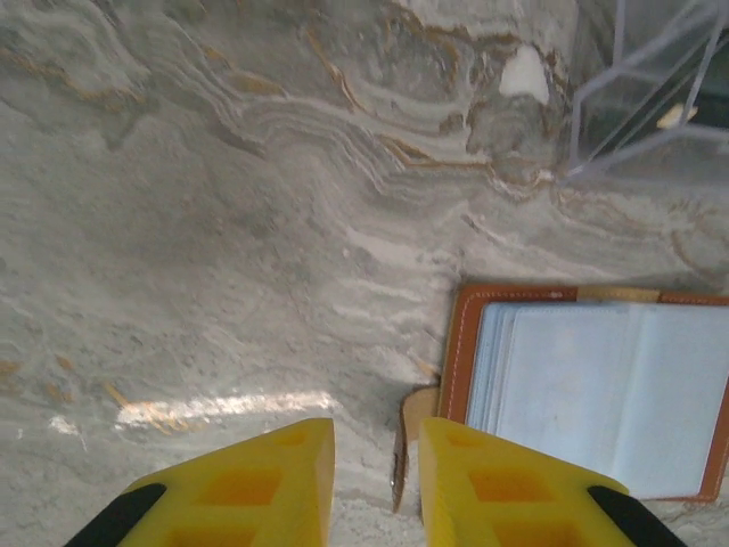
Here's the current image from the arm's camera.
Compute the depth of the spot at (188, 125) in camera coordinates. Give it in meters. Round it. ~0.12 m
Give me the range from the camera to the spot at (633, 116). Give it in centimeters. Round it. ~15 cm
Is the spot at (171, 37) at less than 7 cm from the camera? no
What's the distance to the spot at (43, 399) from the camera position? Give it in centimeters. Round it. ~13 cm
